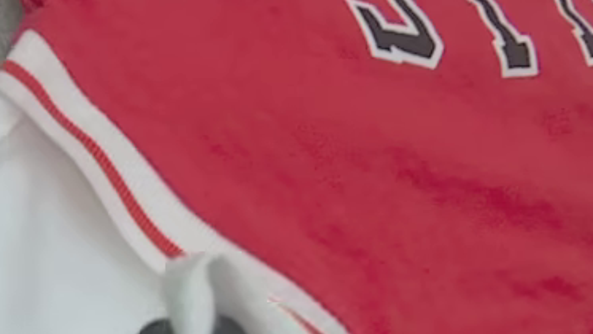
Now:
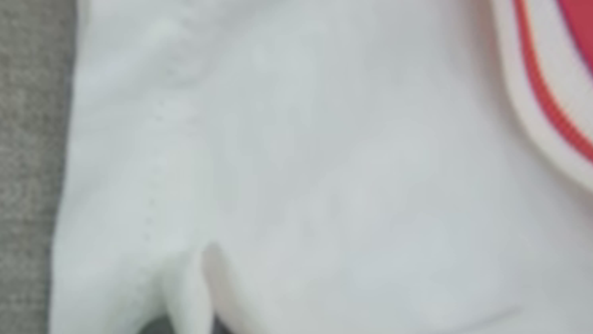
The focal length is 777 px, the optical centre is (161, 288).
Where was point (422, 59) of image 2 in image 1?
[57, 238]
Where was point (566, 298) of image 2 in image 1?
out of view
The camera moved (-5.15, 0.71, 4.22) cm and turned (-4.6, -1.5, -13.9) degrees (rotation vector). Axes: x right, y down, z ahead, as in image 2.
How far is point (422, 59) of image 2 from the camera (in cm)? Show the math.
Same point in image 1: (57, 238)
Lens distortion: small
Corrected for the turn = (57, 238) rotated by (4.6, 1.5, 13.9) degrees = (99, 154)
Disparity in x = 99 − 422 = -323 px
Pixels from centre = 99 − 161 = -62 px
Depth = (focal length × move right − pixels from centre × move ahead) / disparity = (777 × (-5.15) − (-62) × 4.22) / (-323) = (-4001.55 − (-261.64)) / (-323) = -3739.91 / (-323) = 11.6 cm
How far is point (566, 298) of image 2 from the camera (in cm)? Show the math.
Same point in image 1: out of view, so can't triangulate
Depth ≈ 11.9 cm
